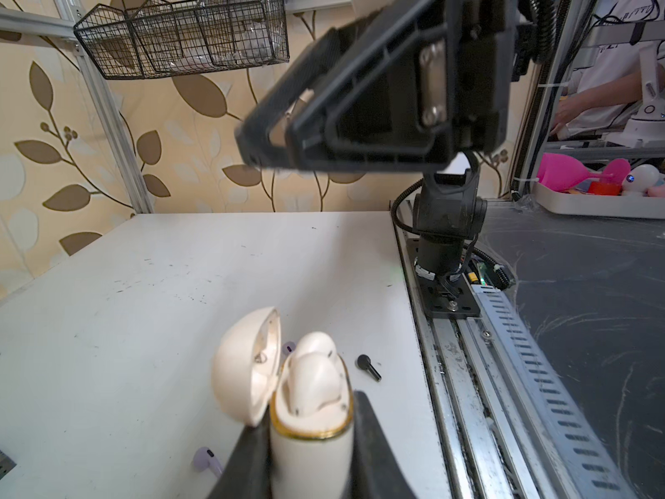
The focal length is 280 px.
- range to the cream oval plastic charging case at pixel <311, 458> (mm): 62
- the point at <406, 302> depth (from camera) (mm): 405
- viewer distance to the point at <176, 234> (mm): 620
- Distance (the cream oval plastic charging case at pixel <311, 458>, the point at <32, 60>) (mm): 855
- the point at <227, 385> z distance from camera (mm): 72
- the point at <101, 359> depth from viewpoint (mm): 335
- camera depth of the point at <306, 300> (mm): 416
